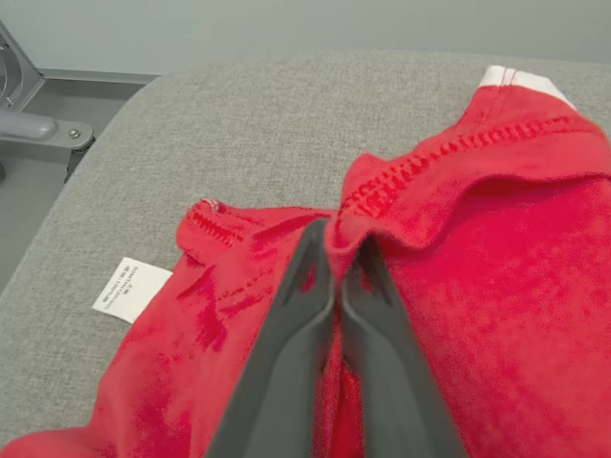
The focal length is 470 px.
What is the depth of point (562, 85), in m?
0.242
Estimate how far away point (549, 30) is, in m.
0.528
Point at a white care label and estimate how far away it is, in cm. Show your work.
Pixel: (129, 289)
Endpoints: (114, 316), (148, 263)
Apparent span = sqrt((148 - 114)^2 + (316 - 263)^2) = 63 px
Actual span ≈ 2.5 cm
Depth = focal length * actual span / apparent span = 470 * 2.5 / 63 = 18.7 cm
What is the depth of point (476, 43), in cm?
56.3
